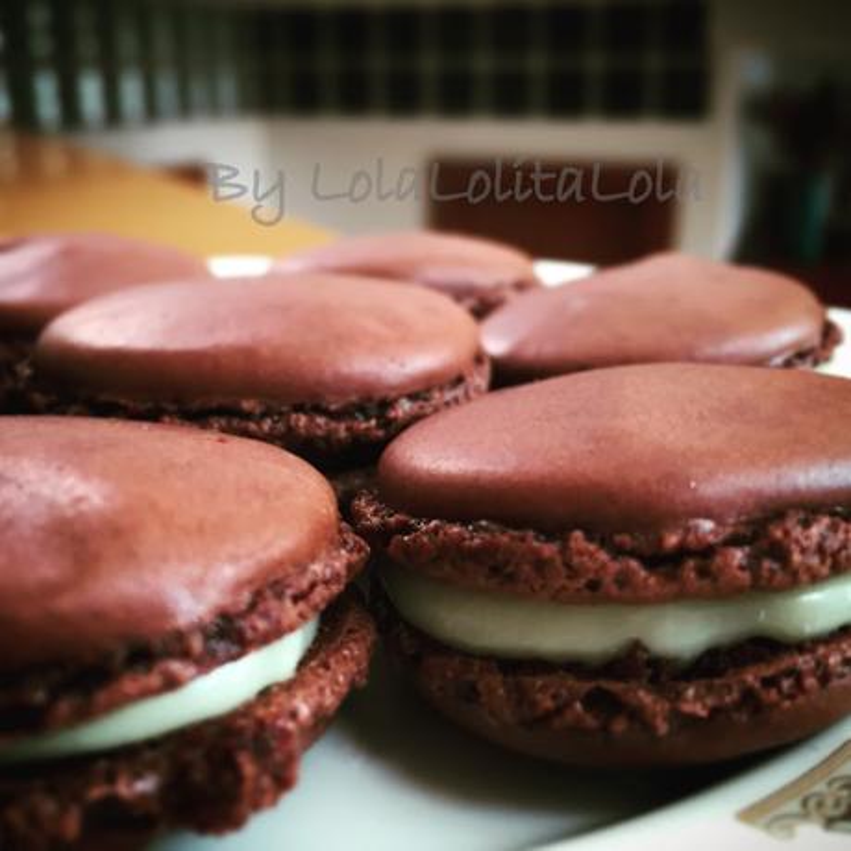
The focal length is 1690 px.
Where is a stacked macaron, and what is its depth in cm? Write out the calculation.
Position in the image: (267, 359)
Edges: (34, 356), (485, 363)
Apparent size = √((485 - 34)² + (363 - 356)²) = 451 px
Real size ≈ 4.5 cm
Depth = focal length × real size / apparent size = 1690 × 4.5 / 451 = 16.9 cm
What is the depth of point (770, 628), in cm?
14.0
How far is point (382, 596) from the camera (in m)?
0.155
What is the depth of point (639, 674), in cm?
14.0
